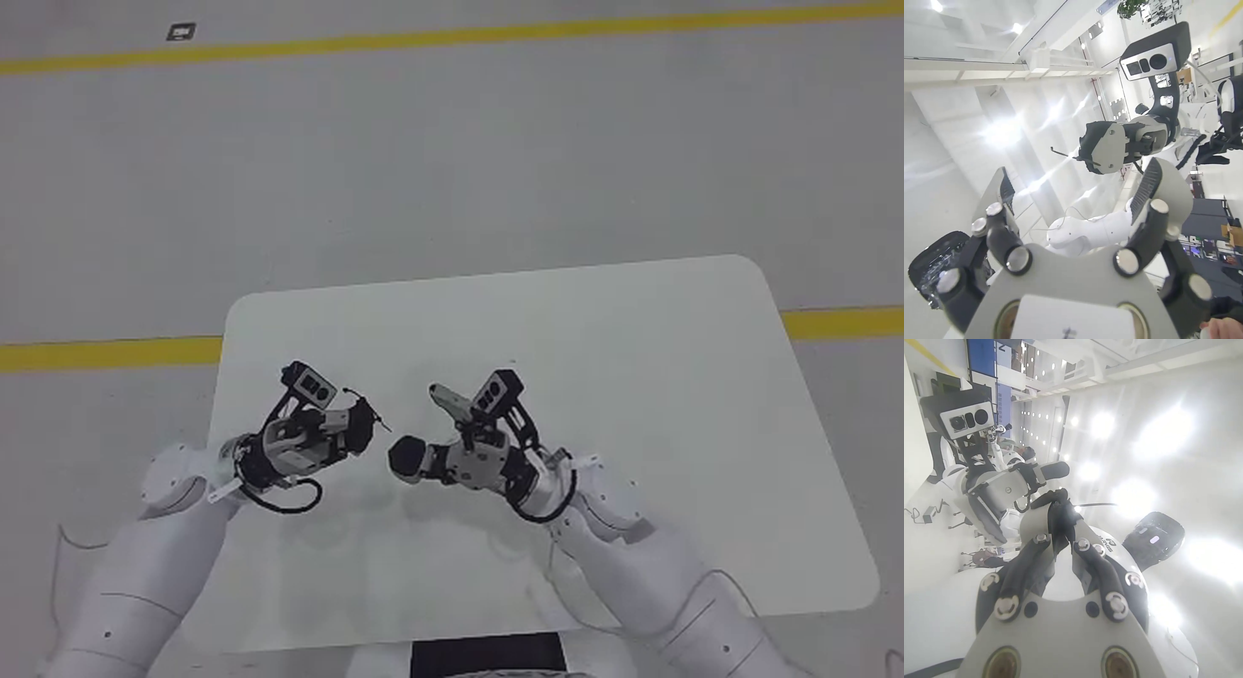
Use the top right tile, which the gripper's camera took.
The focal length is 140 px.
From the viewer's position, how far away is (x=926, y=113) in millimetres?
3390

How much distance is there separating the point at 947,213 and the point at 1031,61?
17.960 ft

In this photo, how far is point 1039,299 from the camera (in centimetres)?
5.2

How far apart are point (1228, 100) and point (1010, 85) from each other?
222.51 inches

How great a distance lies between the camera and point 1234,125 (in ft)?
5.693

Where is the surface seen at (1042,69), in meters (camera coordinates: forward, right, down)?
(5.045, -1.162, -3.762)

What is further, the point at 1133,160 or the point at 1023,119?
the point at 1023,119

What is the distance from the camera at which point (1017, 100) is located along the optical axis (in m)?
4.987

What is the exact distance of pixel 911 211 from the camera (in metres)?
3.515

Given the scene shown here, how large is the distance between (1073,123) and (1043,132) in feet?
4.836

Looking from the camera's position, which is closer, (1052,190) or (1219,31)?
(1219,31)

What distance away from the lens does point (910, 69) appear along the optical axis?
2516 millimetres

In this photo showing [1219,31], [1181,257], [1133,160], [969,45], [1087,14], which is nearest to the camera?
[1181,257]

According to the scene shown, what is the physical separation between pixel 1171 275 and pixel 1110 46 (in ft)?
25.600

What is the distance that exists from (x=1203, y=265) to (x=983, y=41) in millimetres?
8239

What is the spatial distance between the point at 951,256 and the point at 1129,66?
66.3 cm

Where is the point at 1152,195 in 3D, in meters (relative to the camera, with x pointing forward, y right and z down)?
(0.079, 0.043, 0.014)

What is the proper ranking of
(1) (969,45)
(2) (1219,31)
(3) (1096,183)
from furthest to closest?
(3) (1096,183) > (1) (969,45) > (2) (1219,31)

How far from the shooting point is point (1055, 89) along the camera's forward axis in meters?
5.804

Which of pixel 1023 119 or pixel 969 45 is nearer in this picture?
pixel 969 45

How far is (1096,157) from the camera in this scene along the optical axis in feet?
0.502

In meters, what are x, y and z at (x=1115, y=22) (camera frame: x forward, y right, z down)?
(4.948, 1.579, -5.576)

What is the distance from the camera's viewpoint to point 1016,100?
194.84 inches
